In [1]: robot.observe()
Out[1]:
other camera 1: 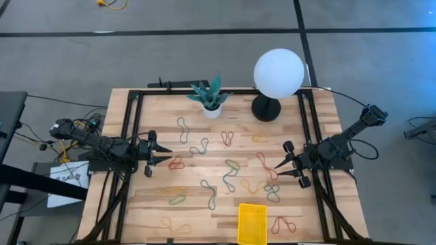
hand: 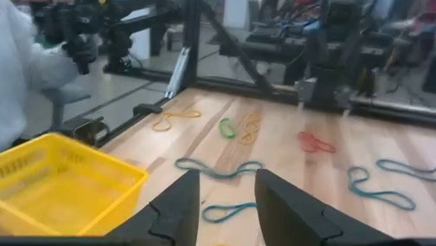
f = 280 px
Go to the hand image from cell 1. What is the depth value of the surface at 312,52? 550 mm
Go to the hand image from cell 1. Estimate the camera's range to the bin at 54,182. 323 mm
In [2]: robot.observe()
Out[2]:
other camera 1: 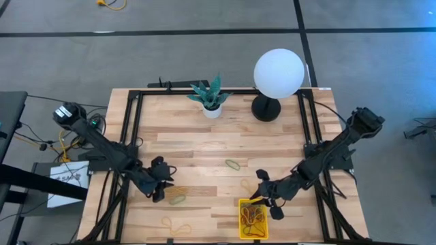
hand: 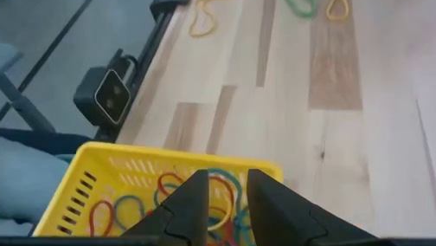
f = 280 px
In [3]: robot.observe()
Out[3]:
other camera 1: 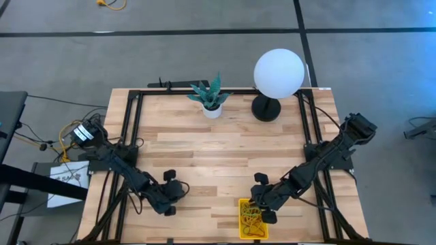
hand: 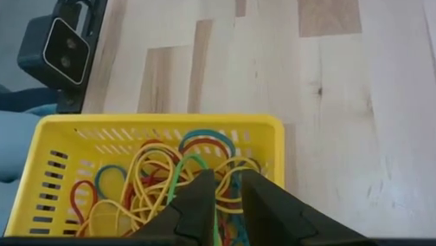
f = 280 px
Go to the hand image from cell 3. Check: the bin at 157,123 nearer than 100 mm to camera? no
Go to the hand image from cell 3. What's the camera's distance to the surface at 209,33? 246 mm
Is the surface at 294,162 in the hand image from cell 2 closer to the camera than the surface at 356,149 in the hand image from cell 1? yes
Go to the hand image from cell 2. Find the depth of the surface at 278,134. 255 mm
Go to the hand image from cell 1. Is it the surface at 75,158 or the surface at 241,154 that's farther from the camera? the surface at 241,154
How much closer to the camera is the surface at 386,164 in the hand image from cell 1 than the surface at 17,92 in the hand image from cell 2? 209 mm
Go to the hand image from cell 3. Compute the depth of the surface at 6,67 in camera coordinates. 1399 mm
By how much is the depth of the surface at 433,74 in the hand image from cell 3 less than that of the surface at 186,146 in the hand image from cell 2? 61 mm
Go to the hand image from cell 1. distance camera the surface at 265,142 522 mm
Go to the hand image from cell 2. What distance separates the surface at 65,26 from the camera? 2055 mm
